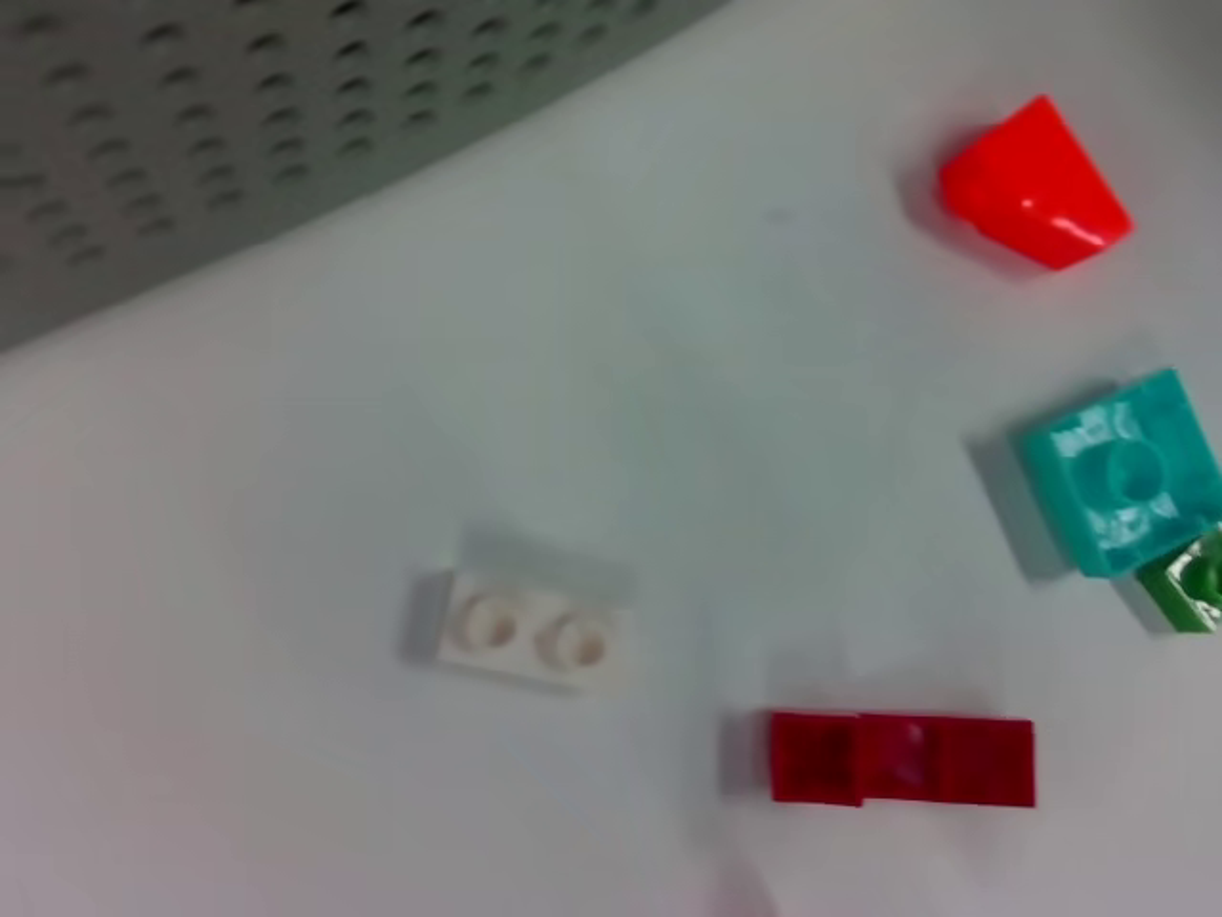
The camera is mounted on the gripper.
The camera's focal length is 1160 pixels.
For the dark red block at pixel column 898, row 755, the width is 1.5 cm.
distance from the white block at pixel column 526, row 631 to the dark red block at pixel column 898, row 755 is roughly 7.4 cm
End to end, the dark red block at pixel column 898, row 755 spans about 3.2 cm.
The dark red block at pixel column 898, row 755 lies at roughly 21.6 cm from the camera.
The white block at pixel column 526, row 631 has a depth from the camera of 20.0 cm.
